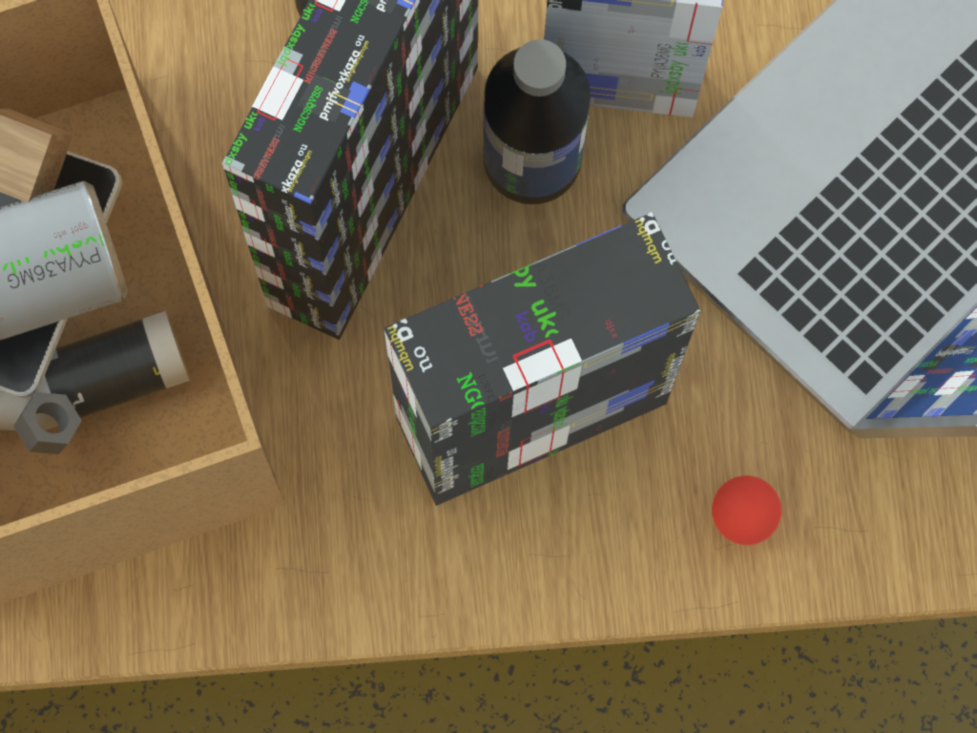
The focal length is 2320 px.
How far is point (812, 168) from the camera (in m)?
1.485
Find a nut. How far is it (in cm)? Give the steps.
Location: (57, 412)
Opposite edges: (30, 451), (64, 395)
Size in the image = √((64 - 30)² + (451 - 395)²) = 66 px
Real size ≈ 4.0 cm
Distance from the camera = focal length × real size / size in the image = 2320 × 4.0 / 66 = 140.6 cm
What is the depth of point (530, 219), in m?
1.488
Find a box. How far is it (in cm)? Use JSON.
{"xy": [345, 144], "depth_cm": 121.6}
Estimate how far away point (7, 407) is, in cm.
141.2
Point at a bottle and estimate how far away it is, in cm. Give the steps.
Location: (534, 122)
Opposite edges: (484, 120), (587, 122)
Size in the image = √((587 - 484)² + (122 - 120)²) = 103 px
Real size ≈ 6.2 cm
Distance from the camera = focal length × real size / size in the image = 2320 × 6.2 / 103 = 139.7 cm
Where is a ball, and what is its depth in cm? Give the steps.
Location: (746, 510)
Opposite edges: (722, 485), (771, 535)
Size in the image = √((771 - 722)² + (535 - 485)²) = 70 px
Real size ≈ 4.2 cm
Distance from the camera = focal length × real size / size in the image = 2320 × 4.2 / 70 = 139.2 cm
